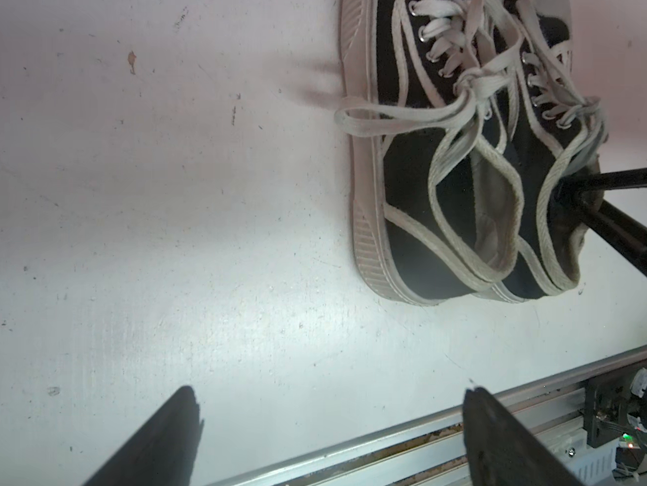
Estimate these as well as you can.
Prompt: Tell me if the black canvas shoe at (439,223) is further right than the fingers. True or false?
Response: True.

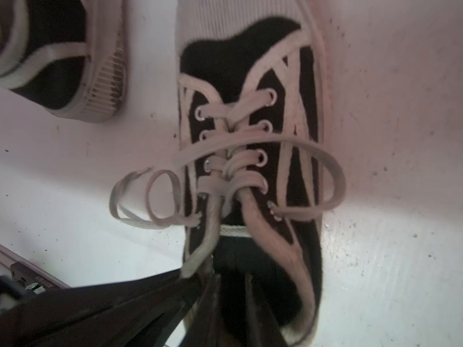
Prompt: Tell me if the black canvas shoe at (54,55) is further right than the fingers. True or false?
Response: False.

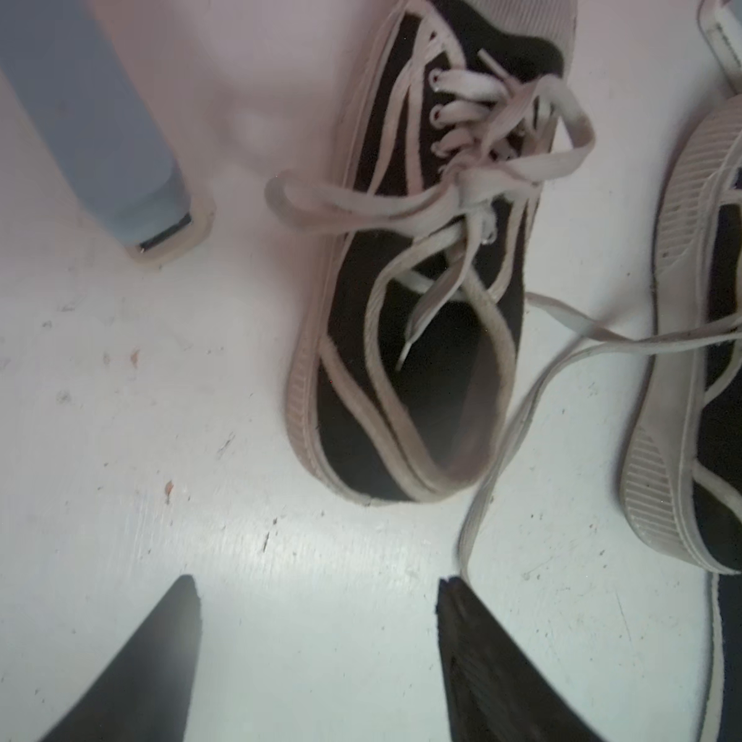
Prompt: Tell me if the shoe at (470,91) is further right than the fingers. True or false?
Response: True.

